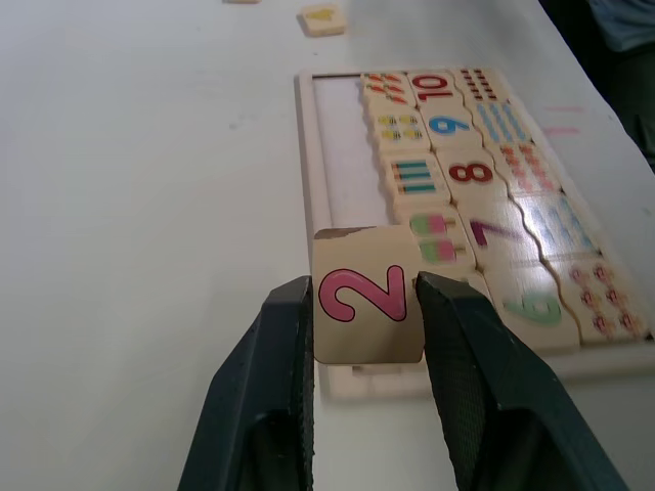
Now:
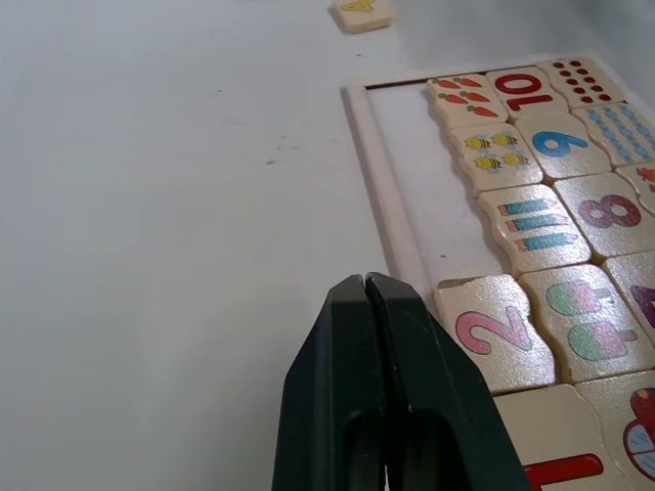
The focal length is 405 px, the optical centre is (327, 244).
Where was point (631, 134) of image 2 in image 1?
[504, 123]
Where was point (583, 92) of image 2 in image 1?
[477, 92]
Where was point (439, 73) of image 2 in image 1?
[372, 70]
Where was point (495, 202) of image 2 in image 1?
[390, 161]
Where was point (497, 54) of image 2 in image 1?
[422, 61]
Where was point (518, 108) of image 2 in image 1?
[424, 99]
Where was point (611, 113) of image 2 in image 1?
[494, 108]
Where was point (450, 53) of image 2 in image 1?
[386, 57]
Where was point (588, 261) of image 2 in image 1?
[446, 202]
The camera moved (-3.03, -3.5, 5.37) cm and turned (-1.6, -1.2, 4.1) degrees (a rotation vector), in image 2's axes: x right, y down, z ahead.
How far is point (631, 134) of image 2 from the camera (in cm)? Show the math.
Match in image 1: (504, 123)
Lens distortion: small
With the camera's turn undone = (504, 123) rotated by (1.6, 1.2, -4.1) degrees = (506, 96)
Disparity in x = 506 − 631 = -125 px
Pixels from centre = 506 − 327 = 179 px
Depth = (focal length × move right − pixels from centre × move ahead) ÷ disparity = (405 × (-3.03) − 179 × 5.37) ÷ (-125) = (-1227.15 − 961.23) ÷ (-125) = -2188.38 ÷ (-125) = 17.5 cm
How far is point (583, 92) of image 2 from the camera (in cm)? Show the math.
Match in image 1: (477, 92)
Lens distortion: small
With the camera's turn undone = (477, 92) rotated by (1.6, 1.2, -4.1) degrees = (477, 67)
Disparity in x = 477 − 583 = -106 px
Pixels from centre = 477 − 327 = 150 px
Depth = (focal length × move right − pixels from centre × move ahead) ÷ disparity = (405 × (-3.03) − 150 × 5.37) ÷ (-106) = (-1227.15 − 805.5) ÷ (-106) = -2032.65 ÷ (-106) = 19.2 cm
